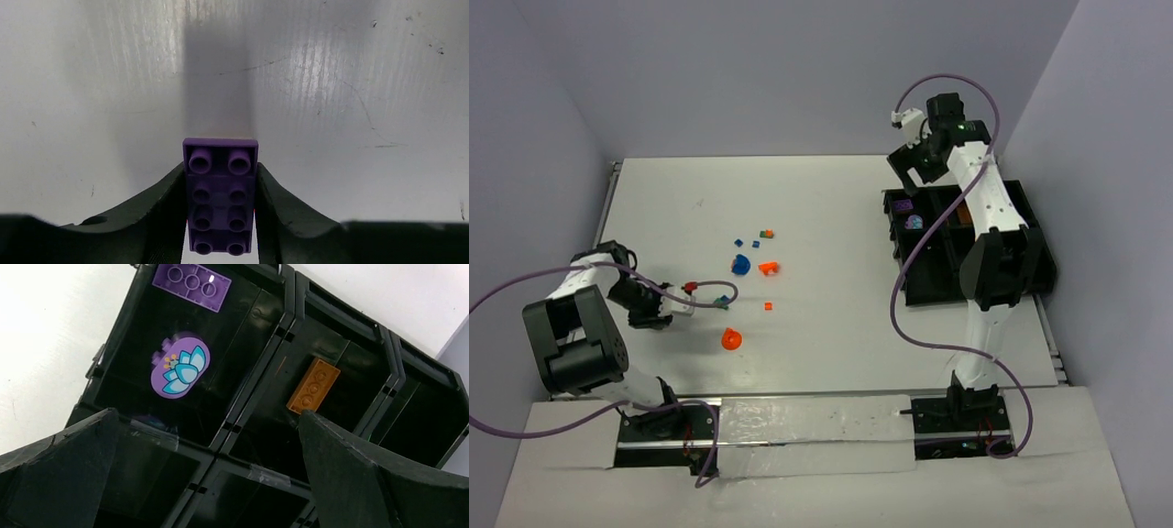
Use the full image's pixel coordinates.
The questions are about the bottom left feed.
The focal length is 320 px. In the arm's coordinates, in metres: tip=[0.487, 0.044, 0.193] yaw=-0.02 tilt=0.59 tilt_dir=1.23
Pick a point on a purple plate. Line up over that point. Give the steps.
Purple plate: at (192, 281)
Spot straight below the gripper: (181, 347)
Error right in the image: about 0.013 m
Error up in the image: about 0.057 m
Image right, in the arm's axes = (cos(yaw), sin(yaw)) = (cos(-0.02), sin(-0.02)) = (1.000, -0.020)
Image up, in the arm's axes = (-sin(yaw), cos(yaw)) = (0.020, 1.000)
Move = error right * image right + error up * image up = 0.013 * (1.000, -0.020) + 0.057 * (0.020, 1.000) = (0.014, 0.057) m
Target = tip + move = (0.487, 0.044) + (0.014, 0.057) = (0.501, 0.101) m
Length of the move = sqrt(0.014^2 + 0.057^2) = 0.059 m
Lined up before moving (within 0.02 m)? 0.059 >= 0.02, so no
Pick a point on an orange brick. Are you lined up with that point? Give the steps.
Orange brick: at (314, 386)
Spot straight below the gripper: (181, 347)
Error right in the image: about 0.146 m
Error up in the image: about -0.057 m
Image right, in the arm's axes = (cos(yaw), sin(yaw)) = (cos(-0.02), sin(-0.02)) = (1.000, -0.020)
Image up, in the arm's axes = (-sin(yaw), cos(yaw)) = (0.020, 1.000)
Move = error right * image right + error up * image up = 0.146 * (1.000, -0.020) + (-0.057) * (0.020, 1.000) = (0.145, -0.060) m
Target = tip + move = (0.487, 0.044) + (0.145, -0.060) = (0.632, -0.016) m
Length of the move = sqrt(0.145^2 + (-0.060)^2) = 0.157 m
Lined up (within 0.02 m)? 0.157 >= 0.02, so no
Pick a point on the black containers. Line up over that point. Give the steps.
Black containers: at (288, 282)
Spot straight below the gripper: (181, 347)
Error right in the image: about 0.092 m
Error up in the image: about 0.056 m
Image right, in the arm's axes = (cos(yaw), sin(yaw)) = (cos(-0.02), sin(-0.02)) = (1.000, -0.020)
Image up, in the arm's axes = (-sin(yaw), cos(yaw)) = (0.020, 1.000)
Move = error right * image right + error up * image up = 0.092 * (1.000, -0.020) + 0.056 * (0.020, 1.000) = (0.093, 0.054) m
Target = tip + move = (0.487, 0.044) + (0.093, 0.054) = (0.580, 0.098) m
Length of the move = sqrt(0.093^2 + 0.054^2) = 0.108 m
Lined up before moving (within 0.02 m)? 0.108 >= 0.02, so no
